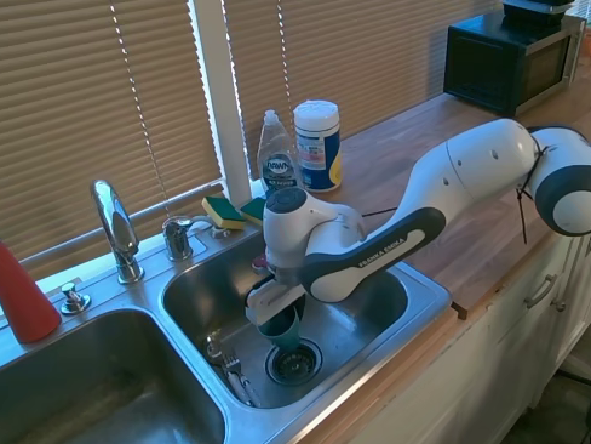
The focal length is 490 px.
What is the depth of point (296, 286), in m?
0.951
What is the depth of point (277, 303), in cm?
93.1
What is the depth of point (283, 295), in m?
0.933
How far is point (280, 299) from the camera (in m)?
0.930
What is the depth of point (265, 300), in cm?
89.6
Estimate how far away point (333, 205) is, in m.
0.857
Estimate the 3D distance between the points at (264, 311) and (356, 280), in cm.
24.0
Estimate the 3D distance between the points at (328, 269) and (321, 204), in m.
0.129
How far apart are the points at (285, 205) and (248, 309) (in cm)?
23.3
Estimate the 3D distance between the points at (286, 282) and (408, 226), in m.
0.298
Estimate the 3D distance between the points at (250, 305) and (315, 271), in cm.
20.7
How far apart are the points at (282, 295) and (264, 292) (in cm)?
5.4
